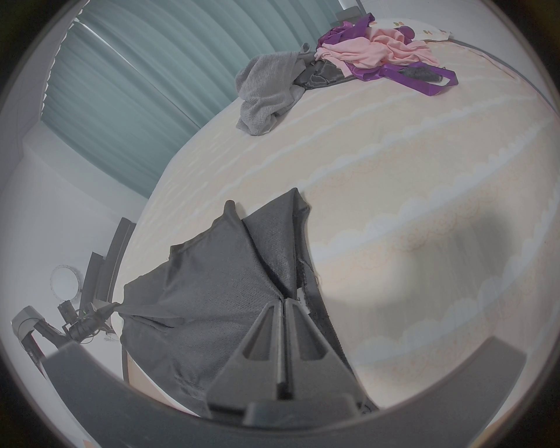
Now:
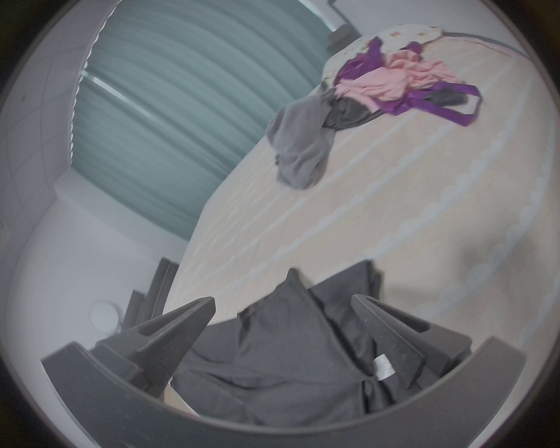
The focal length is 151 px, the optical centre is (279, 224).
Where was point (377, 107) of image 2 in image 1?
[351, 72]
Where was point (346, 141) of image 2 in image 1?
[311, 97]
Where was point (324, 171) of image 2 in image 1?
[282, 120]
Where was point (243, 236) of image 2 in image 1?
[196, 181]
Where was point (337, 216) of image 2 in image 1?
[281, 155]
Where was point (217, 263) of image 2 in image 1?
[169, 210]
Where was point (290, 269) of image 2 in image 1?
[227, 201]
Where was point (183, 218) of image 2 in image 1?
[146, 175]
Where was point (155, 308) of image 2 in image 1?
[114, 271]
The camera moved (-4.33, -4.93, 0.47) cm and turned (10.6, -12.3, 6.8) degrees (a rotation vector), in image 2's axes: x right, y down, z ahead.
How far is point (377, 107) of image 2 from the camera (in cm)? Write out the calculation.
In image 1: (351, 72)
Lens distortion: too large to triangulate
Estimated depth ≈ 22.8 cm
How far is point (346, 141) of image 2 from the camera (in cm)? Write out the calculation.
In image 1: (311, 97)
Lens distortion: too large to triangulate
Estimated depth ≈ 27.4 cm
